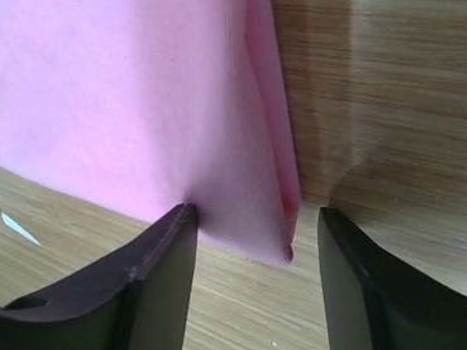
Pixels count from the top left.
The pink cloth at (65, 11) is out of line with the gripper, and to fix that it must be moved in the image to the right.
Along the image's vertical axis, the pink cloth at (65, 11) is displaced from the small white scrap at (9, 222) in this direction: up.
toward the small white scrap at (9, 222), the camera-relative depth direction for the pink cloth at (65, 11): farther
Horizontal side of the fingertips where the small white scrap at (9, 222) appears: left
